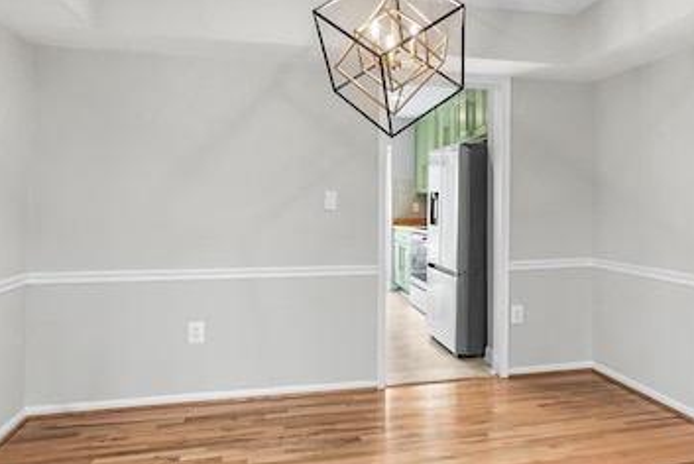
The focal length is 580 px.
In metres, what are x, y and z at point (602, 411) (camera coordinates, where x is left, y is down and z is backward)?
(-1.49, 1.04, -3.32)

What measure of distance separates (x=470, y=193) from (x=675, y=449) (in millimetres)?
2219

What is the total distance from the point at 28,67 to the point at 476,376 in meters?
3.36

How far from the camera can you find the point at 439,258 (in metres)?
4.89

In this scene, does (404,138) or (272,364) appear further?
(404,138)

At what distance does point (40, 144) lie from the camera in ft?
11.4

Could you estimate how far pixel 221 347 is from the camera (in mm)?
3725

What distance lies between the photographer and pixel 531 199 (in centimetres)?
399

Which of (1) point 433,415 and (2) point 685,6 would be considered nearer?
(2) point 685,6

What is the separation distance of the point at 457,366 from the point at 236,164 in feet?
7.07

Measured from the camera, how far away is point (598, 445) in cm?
288

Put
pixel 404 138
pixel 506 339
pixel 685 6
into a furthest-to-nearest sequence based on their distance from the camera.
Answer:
pixel 404 138, pixel 506 339, pixel 685 6

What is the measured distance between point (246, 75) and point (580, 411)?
2834mm

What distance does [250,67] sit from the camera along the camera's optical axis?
3647mm

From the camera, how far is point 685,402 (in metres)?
3.23

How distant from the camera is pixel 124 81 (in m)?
3.53

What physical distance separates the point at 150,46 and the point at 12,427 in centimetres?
218

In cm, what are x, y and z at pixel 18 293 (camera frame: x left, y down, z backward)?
(178, 33, -343)

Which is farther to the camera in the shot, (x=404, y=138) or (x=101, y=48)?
(x=404, y=138)

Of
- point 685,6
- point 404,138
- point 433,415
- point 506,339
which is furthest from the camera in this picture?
point 404,138

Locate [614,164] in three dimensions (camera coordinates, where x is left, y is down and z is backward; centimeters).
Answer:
(-184, -47, -382)

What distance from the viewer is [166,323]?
3670mm

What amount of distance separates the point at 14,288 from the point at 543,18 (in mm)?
3389
